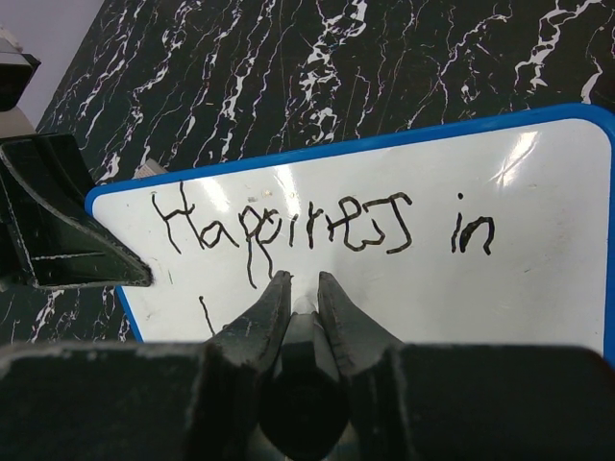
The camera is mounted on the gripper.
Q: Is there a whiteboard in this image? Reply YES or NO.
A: YES
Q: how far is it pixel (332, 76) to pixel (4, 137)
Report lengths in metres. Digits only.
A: 0.297
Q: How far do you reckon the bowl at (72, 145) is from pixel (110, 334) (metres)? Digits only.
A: Bowl not found
